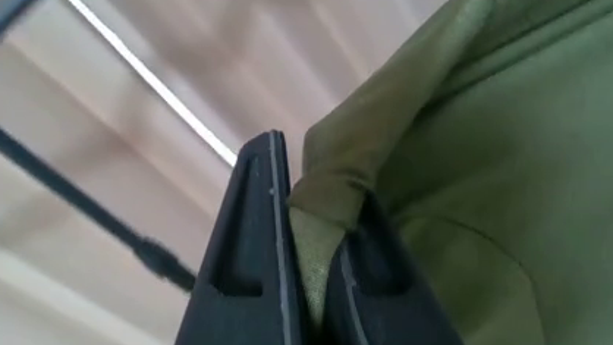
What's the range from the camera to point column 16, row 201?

around 763mm

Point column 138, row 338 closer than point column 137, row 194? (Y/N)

N

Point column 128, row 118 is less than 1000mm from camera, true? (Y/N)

Y

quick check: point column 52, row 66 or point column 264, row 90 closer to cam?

point column 52, row 66

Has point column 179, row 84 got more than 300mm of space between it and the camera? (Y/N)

Y

